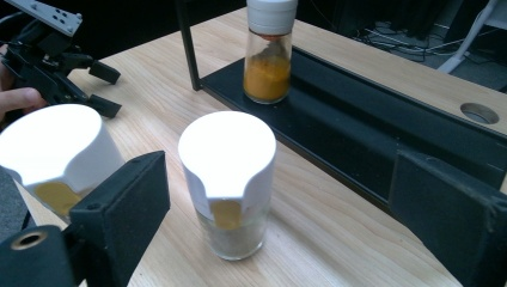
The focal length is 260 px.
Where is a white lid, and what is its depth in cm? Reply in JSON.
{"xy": [272, 13], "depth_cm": 27.7}
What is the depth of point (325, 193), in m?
0.286
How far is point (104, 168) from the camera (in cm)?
17.4
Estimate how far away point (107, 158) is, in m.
0.174
